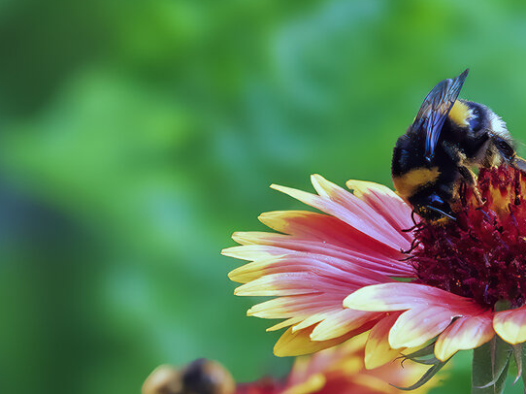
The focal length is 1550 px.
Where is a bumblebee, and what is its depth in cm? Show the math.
Pixel: (448, 150)
Edge pixels: (410, 208), (479, 104)
Span in the image = sqrt((479 - 410)**2 + (208 - 104)**2) = 125 px
Physical span ~ 1.6 cm
Depth = focal length * physical span / span in the image = 1550 * 1.6 / 125 = 19.8 cm
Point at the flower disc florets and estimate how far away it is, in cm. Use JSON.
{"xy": [509, 234], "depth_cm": 20.1}
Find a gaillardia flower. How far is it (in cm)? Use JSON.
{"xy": [512, 260], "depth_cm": 19.9}
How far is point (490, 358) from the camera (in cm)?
18.5
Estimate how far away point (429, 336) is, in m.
0.173
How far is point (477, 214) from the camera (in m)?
0.206
